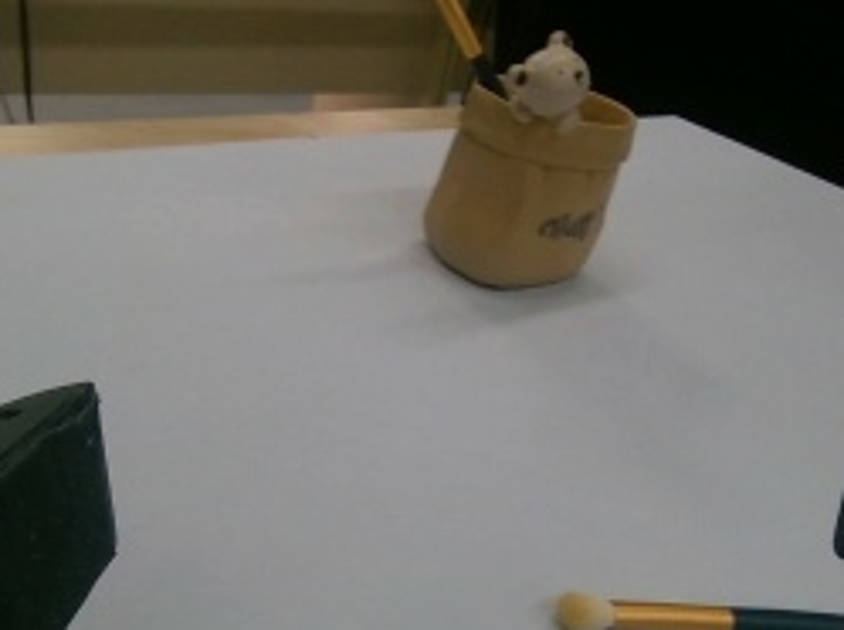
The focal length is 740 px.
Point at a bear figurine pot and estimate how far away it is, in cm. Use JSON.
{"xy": [513, 218], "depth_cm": 31.5}
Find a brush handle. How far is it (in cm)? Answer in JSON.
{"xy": [764, 624], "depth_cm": 19.8}
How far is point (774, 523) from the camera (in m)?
0.241
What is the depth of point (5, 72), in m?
1.373
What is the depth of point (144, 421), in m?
0.225
